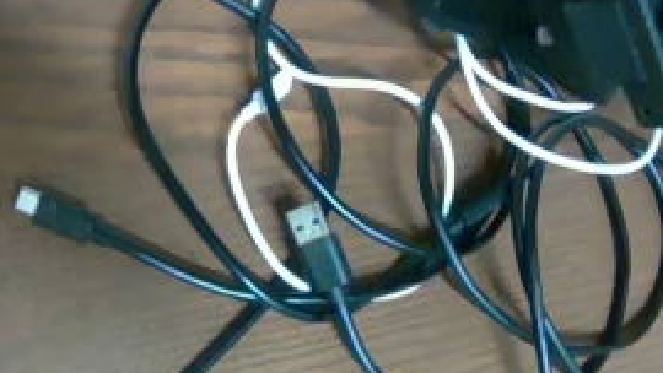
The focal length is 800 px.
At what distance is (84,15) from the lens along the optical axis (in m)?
0.280

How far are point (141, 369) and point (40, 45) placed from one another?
11.4cm

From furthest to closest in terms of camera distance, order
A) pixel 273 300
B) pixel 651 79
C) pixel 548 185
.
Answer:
pixel 548 185 → pixel 273 300 → pixel 651 79

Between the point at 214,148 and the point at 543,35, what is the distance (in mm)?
116

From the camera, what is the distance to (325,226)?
288 millimetres

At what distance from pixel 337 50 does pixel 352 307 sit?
0.338 ft

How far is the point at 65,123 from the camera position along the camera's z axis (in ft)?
0.871

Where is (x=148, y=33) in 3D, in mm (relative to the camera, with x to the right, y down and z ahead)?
(-66, -54, 289)

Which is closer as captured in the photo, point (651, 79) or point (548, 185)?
point (651, 79)

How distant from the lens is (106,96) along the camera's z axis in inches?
10.82

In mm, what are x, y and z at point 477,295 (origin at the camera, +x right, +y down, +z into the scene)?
(55, 42, 307)

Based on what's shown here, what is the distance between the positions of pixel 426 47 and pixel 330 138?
0.066 meters

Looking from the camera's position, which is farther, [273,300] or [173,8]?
[173,8]

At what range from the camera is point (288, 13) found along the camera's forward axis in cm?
31.7

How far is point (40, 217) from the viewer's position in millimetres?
249

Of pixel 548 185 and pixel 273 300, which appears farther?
pixel 548 185

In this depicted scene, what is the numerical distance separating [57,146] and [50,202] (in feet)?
0.071

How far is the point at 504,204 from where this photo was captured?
0.333 meters

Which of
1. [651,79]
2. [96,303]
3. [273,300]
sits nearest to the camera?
[651,79]

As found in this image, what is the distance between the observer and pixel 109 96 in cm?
27.5

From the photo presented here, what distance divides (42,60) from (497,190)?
180mm

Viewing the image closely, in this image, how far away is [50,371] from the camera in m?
0.240

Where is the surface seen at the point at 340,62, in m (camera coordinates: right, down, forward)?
(0.003, -0.048, 0.321)
